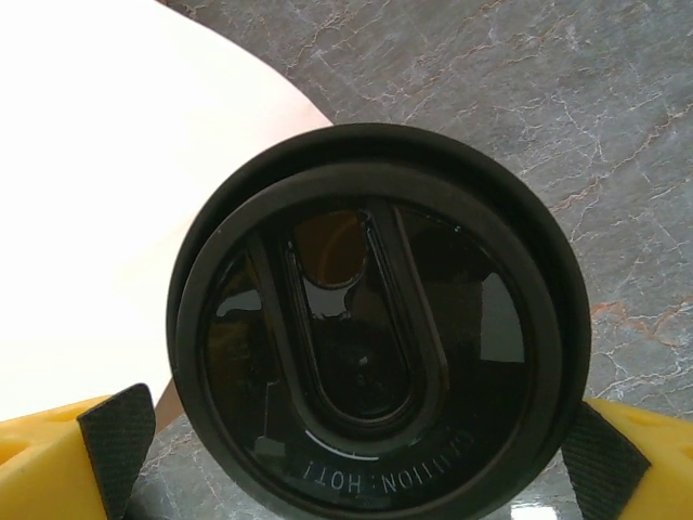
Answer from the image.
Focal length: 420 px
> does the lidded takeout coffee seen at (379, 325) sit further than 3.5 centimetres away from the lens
Yes.
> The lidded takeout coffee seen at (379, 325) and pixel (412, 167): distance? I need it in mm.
29 millimetres.
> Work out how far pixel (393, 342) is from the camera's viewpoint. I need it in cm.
7.8 centimetres.
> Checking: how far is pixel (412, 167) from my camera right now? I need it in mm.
73 millimetres.
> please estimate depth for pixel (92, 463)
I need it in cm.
7.6 centimetres.
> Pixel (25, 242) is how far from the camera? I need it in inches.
6.8 inches.
